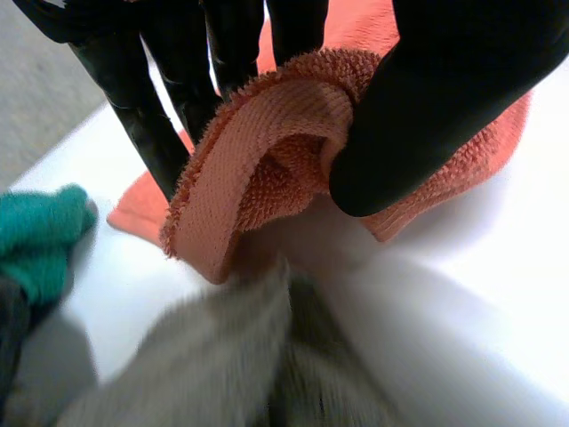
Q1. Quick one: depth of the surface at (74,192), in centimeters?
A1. Around 31.4 cm.

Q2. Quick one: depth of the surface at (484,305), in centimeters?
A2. Around 13.5 cm.

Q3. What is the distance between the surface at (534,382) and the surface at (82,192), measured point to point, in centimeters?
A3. Around 35.1 cm.

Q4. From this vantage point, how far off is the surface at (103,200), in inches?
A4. Around 13.1 in.

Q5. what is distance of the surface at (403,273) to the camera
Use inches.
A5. Around 6.1 in.

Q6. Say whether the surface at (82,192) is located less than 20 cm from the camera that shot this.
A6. Nope.

